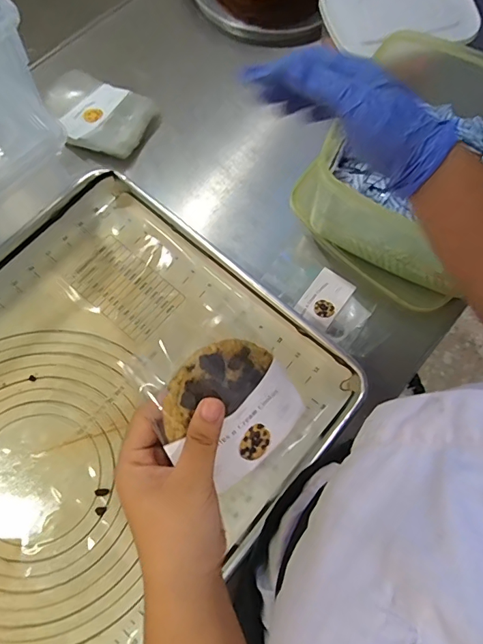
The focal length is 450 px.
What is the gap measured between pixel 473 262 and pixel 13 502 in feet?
1.498

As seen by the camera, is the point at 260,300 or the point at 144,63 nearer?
the point at 260,300

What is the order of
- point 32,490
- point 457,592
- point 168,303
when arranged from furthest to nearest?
point 168,303, point 32,490, point 457,592

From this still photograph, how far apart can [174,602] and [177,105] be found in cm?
60.8

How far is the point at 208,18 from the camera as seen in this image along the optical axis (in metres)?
0.684

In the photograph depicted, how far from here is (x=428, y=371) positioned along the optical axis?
4.455 feet

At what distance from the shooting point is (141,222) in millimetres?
525

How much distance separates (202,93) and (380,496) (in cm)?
60.5

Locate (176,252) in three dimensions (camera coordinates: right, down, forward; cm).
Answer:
(-7.5, -7.9, 51.3)

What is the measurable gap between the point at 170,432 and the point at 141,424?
0.019 m

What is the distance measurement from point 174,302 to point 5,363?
0.192 meters

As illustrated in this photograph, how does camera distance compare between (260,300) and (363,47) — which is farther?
(363,47)

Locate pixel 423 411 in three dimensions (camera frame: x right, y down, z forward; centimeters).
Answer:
(9.8, 4.9, 24.1)

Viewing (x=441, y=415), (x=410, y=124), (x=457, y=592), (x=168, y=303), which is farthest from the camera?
(x=168, y=303)

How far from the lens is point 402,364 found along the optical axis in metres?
0.522

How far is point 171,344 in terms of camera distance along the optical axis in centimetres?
48.8

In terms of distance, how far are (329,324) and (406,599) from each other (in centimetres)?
38.2

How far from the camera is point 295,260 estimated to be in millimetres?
571

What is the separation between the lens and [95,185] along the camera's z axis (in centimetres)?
52.8

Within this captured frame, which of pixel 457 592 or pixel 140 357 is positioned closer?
pixel 457 592

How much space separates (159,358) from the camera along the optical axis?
478 millimetres

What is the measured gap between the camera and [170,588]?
0.761 feet

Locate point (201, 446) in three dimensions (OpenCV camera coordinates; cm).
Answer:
(-2.2, 6.8, 24.1)
